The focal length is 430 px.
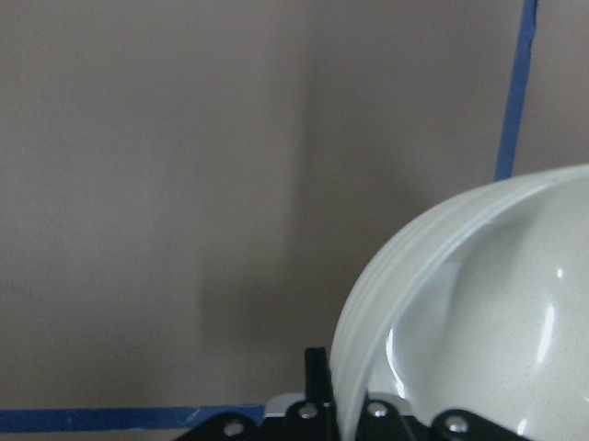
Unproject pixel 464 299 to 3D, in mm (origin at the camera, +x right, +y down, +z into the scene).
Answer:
(72, 36, 192)

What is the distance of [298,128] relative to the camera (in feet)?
0.64

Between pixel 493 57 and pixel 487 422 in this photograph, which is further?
pixel 493 57

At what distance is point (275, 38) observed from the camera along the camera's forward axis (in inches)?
7.24

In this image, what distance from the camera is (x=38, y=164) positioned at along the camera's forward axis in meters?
0.17

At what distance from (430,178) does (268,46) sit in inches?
3.93

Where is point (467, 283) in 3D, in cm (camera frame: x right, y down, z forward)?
(7.3, 2.8, 19.1)

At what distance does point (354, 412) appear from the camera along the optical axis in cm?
11.4

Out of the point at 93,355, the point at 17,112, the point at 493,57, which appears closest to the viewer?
the point at 17,112

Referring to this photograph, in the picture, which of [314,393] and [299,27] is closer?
[314,393]

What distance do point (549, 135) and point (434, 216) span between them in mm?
132

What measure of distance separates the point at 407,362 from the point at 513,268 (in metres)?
0.06

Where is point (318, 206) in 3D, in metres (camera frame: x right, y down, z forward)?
(0.008, -0.006, 0.203)

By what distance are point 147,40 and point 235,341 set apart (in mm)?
137

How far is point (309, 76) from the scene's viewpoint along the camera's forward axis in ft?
0.62

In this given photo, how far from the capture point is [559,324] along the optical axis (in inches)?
7.52

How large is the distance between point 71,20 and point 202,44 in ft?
0.16

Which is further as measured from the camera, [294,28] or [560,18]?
[560,18]

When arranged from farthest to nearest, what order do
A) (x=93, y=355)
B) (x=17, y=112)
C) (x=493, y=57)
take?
(x=493, y=57), (x=93, y=355), (x=17, y=112)

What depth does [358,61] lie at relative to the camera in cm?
19.5

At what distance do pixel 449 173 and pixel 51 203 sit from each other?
182 millimetres

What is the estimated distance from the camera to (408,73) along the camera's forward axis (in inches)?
7.94

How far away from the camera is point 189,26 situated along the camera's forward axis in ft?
0.57
